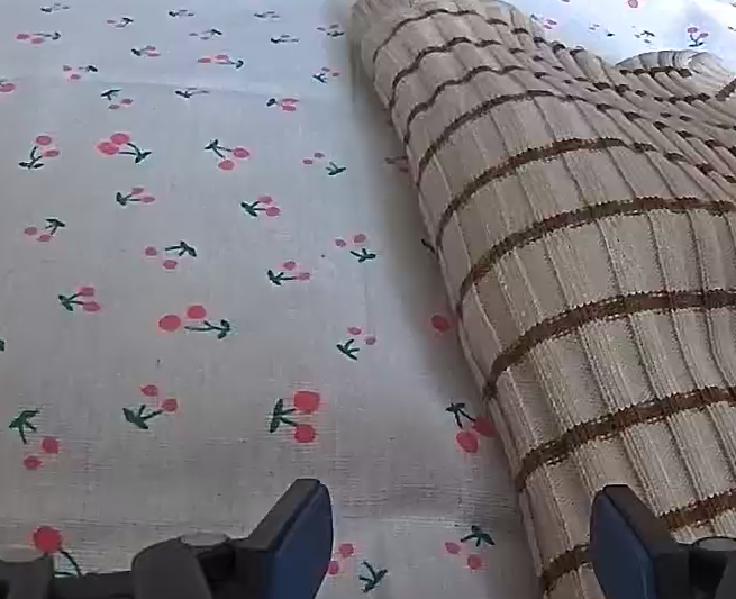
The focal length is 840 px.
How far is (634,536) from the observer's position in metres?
0.106

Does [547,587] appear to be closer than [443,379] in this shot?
Yes

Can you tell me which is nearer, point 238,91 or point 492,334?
point 492,334

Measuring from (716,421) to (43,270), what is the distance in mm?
182

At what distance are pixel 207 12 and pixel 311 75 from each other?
7.9cm

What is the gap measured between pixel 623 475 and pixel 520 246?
66 mm

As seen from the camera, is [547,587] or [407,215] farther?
[407,215]

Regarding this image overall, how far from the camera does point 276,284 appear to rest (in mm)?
236

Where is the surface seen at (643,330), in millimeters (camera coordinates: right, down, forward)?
(65, 7, 190)

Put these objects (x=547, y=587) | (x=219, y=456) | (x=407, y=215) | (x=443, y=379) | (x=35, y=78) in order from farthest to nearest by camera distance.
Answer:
(x=35, y=78)
(x=407, y=215)
(x=443, y=379)
(x=219, y=456)
(x=547, y=587)

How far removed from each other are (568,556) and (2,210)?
0.191m

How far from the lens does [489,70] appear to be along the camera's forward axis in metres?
0.265

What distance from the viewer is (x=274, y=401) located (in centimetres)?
20.3

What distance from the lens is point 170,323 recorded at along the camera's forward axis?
218 mm

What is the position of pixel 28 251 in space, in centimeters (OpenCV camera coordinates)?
(-9.9, -1.4, 23.0)

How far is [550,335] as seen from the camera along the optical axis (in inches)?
7.64

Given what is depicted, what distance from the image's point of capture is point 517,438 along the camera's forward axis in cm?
19.1

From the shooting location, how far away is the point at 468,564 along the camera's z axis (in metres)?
0.180

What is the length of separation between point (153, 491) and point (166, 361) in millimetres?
38

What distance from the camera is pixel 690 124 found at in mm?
281

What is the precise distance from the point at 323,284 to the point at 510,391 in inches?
2.69

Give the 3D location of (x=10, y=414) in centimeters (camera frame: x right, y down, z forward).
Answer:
(-8.7, 2.7, 18.8)

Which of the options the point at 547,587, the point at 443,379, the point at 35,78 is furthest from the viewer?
the point at 35,78
